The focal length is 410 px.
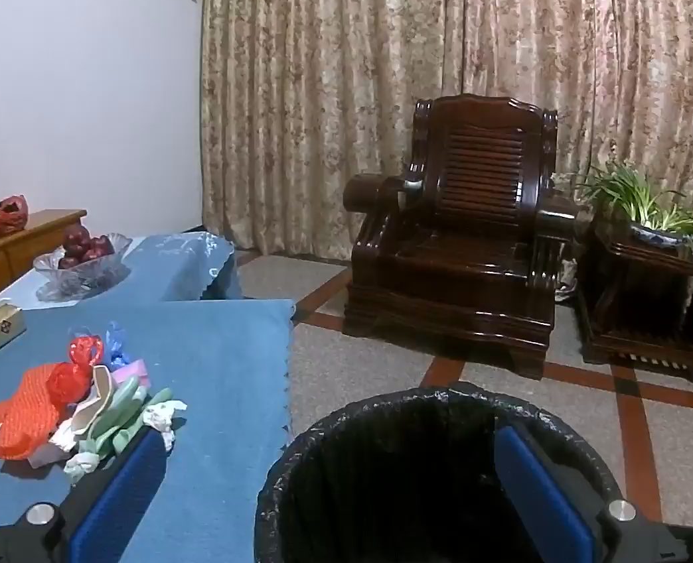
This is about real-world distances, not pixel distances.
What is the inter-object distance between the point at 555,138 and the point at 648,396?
115.4 cm

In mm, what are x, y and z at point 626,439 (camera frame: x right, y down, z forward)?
(891, 474, 989)

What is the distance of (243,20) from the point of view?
2226mm

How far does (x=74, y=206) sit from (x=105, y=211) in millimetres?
222

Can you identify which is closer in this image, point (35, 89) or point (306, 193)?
point (35, 89)

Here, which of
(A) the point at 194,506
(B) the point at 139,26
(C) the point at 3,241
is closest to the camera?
(A) the point at 194,506

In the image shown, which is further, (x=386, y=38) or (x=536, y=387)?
(x=386, y=38)

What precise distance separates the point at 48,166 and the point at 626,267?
2.623 metres

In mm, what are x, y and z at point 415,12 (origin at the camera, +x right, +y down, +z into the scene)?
(376, -1430, 1796)

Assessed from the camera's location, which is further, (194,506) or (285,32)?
(285,32)

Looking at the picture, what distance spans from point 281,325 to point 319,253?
1923mm

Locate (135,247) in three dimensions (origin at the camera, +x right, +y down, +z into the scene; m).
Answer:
(-0.645, -0.114, 1.130)

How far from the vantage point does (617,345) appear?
53.21 inches

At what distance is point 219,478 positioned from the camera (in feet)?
1.200

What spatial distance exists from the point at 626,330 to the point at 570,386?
412mm

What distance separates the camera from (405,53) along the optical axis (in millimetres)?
1912

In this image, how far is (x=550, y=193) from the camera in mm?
1580

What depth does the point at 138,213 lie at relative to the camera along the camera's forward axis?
7.374 ft

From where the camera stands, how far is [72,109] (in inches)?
65.04

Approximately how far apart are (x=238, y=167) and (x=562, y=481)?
275.1cm

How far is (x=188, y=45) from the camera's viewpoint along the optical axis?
2.322 metres

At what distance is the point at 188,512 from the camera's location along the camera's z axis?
319mm

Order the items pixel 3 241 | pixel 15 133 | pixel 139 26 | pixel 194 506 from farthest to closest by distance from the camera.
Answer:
pixel 139 26
pixel 15 133
pixel 3 241
pixel 194 506
